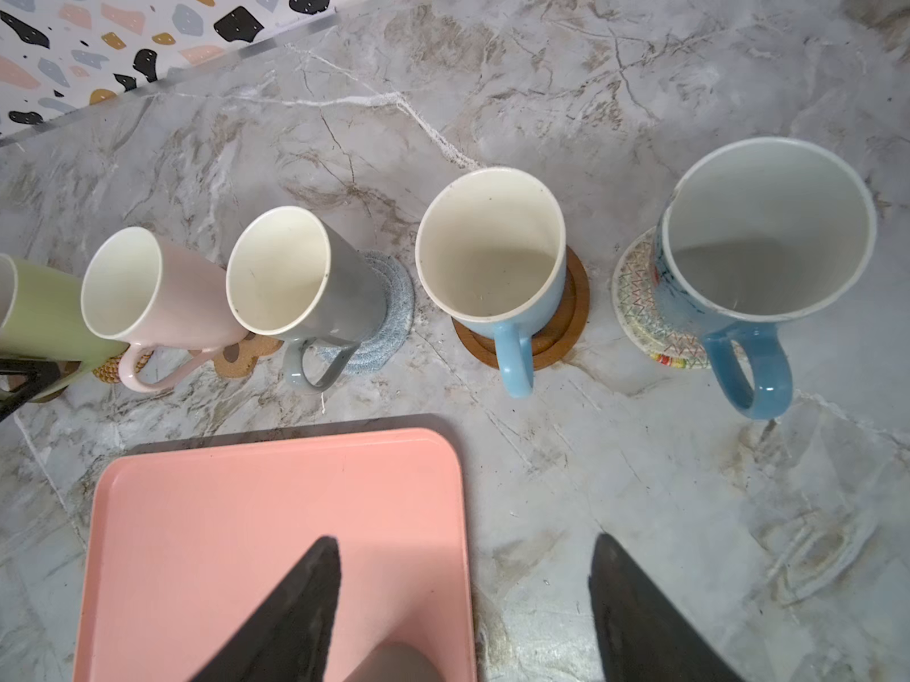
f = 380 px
Question: Compute the depth of the paw-shaped coaster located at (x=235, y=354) in camera coordinates. In cm, please. Reply in plain English.
Answer: Measured from the camera, the paw-shaped coaster is 37.3 cm away.

Question: I need the distance between the fingertips and the light green cup located at (x=34, y=307). In cm, please. Reply in plain English.
Answer: Straight-line range from the fingertips to the light green cup located at (x=34, y=307): 43.7 cm.

Question: How far must I translate sideways so my jaws align with the cream woven round located at (x=632, y=288), in cm? Reply in plain English.
Answer: The TCP must translate sideways to align with the cream woven round located at (x=632, y=288), by 12.6 cm right.

Question: In the direction the gripper is pointing, how far off is the single salmon-pink tray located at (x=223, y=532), in cm? Reply in plain English.
Answer: The along-axis distance from the fingertips to the single salmon-pink tray works out to 17.4 cm.

Question: What's the lateral misalignment of the grey-blue crochet round located at (x=393, y=307) relative to the jaws, in cm? Reply in plain English.
Answer: The side-to-side move that centers the gripper on the grey-blue crochet round located at (x=393, y=307) is 5.8 cm left.

Question: Find the left/right offset of the pink cup located at (x=164, y=296) relative to the tips of the gripper. In cm, please. Reply in plain English.
Answer: The lateral offset of the pink cup located at (x=164, y=296) from the gripper fingertips is 21.3 cm left.

Question: you're the gripper. is the deeper blue cup located at (x=767, y=237) less than 10 cm from your fingertips? Yes or no?
Answer: no

